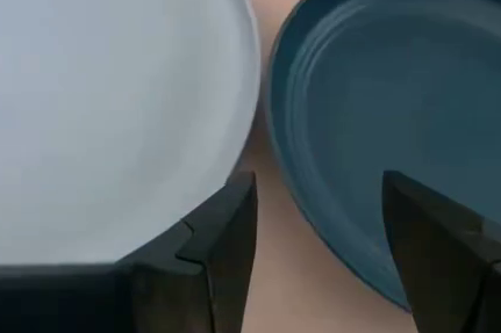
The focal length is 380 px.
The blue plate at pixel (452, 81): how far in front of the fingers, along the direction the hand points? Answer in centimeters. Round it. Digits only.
11
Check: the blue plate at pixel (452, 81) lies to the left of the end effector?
No.
